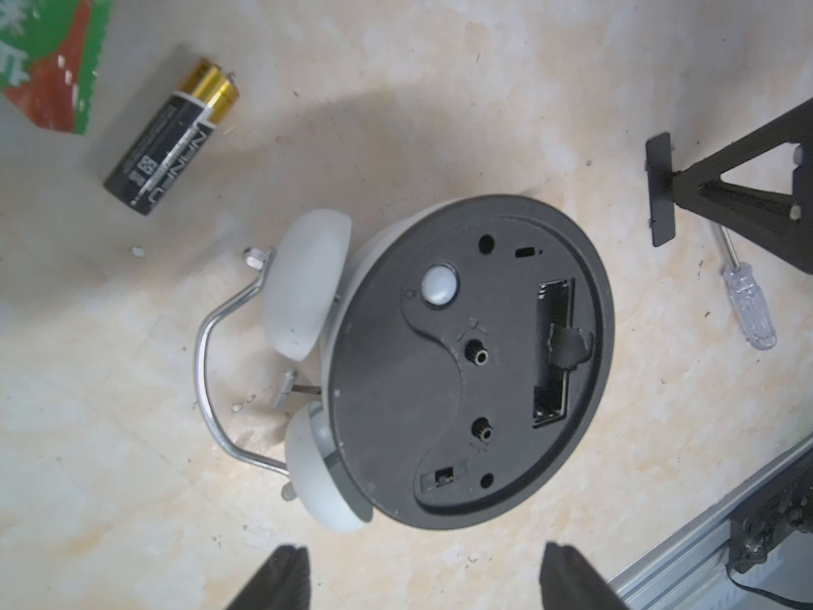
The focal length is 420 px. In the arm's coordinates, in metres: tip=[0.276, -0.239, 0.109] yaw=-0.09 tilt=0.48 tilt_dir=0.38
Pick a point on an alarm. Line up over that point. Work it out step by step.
Alarm: at (469, 366)
Spot straight below the gripper: (356, 456)
Offset right in the picture ≈ 0.041 m
Offset up in the picture ≈ 0.022 m
Picture right, in the arm's axes = (cos(yaw), sin(yaw)) = (cos(-0.09), sin(-0.09)) = (0.996, -0.090)
Picture up, in the arm's axes = (-sin(yaw), cos(yaw)) = (0.090, 0.996)
Move = offset right × picture right + offset up × picture up = 0.041 × (0.996, -0.090) + 0.022 × (0.090, 0.996) = (0.043, 0.018) m
Goal = tip + move = (0.276, -0.239) + (0.043, 0.018) = (0.319, -0.221) m
Distance to move = √(0.043² + 0.018²) = 0.047 m
Lined up before the move (within 0.02 m)? 0.047 ≥ 0.02, so no
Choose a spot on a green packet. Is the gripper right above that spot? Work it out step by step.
Green packet: at (17, 25)
Spot straight below the gripper: (356, 456)
Offset right in the picture ≈ -0.066 m
Offset up in the picture ≈ 0.107 m
Picture right, in the arm's axes = (cos(yaw), sin(yaw)) = (cos(-0.09), sin(-0.09)) = (0.996, -0.090)
Picture up, in the arm's axes = (-sin(yaw), cos(yaw)) = (0.090, 0.996)
Move = offset right × picture right + offset up × picture up = -0.066 × (0.996, -0.090) + 0.107 × (0.090, 0.996) = (-0.056, 0.113) m
Goal = tip + move = (0.276, -0.239) + (-0.056, 0.113) = (0.220, -0.126) m
Distance to move = √((-0.056)² + 0.113²) = 0.126 m
Lined up (within 0.02 m)? 0.126 ≥ 0.02, so no
